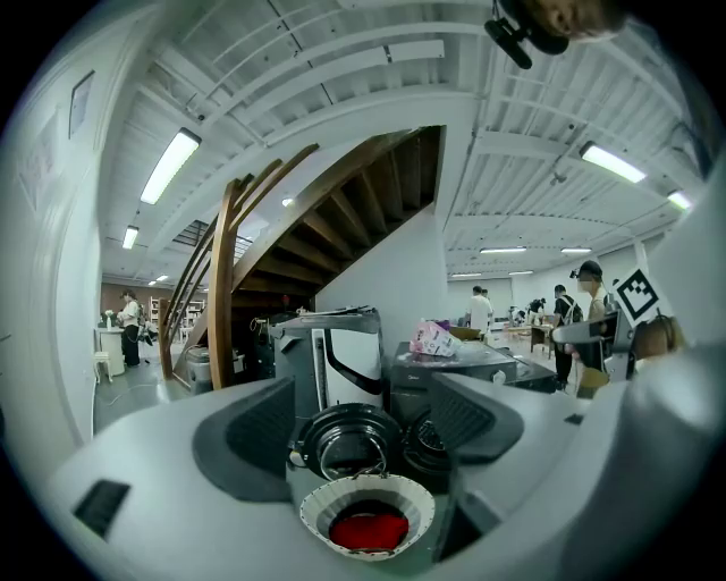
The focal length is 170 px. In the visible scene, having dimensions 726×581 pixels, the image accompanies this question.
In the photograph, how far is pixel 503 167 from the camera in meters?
1.331

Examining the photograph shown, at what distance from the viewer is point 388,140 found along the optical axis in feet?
3.109

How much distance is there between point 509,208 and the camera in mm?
2093

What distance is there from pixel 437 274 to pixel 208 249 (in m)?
2.604

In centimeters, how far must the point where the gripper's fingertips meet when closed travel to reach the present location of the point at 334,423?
71.0

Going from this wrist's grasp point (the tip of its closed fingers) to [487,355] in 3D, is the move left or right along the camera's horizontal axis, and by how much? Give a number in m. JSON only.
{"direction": "right", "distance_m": 0.615}

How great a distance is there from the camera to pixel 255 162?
1.118 meters

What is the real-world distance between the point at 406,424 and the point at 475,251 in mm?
4324

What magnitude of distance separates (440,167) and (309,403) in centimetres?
215.1

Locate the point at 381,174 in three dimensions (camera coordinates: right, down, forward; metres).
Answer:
(0.150, -1.008, 1.263)

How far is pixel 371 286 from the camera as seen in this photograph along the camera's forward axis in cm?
222.0

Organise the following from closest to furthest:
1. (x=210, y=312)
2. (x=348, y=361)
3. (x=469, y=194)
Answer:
(x=348, y=361)
(x=210, y=312)
(x=469, y=194)

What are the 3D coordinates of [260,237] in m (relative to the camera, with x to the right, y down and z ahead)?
(-0.816, -0.444, 1.195)

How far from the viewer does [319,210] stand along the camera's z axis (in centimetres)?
130.5

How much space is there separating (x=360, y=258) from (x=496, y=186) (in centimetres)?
207.7

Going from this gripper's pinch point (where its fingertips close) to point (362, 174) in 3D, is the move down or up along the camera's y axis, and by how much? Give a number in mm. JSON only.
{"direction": "up", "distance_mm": 928}

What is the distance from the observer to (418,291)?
2104 millimetres

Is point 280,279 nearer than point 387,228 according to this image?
Yes

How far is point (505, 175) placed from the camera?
1.441m

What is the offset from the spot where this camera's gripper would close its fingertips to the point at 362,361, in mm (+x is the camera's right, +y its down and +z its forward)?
(-16, 333, 829)

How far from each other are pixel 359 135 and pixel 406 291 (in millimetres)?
1704

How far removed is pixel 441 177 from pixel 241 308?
2495mm

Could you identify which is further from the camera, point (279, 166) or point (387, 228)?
point (387, 228)

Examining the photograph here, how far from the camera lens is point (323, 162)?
1.116m

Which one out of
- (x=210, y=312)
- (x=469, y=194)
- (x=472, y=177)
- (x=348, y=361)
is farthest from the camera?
(x=469, y=194)

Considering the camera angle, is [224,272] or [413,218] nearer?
[224,272]

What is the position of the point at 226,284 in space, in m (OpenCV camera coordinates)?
(-1.155, -0.082, 1.213)
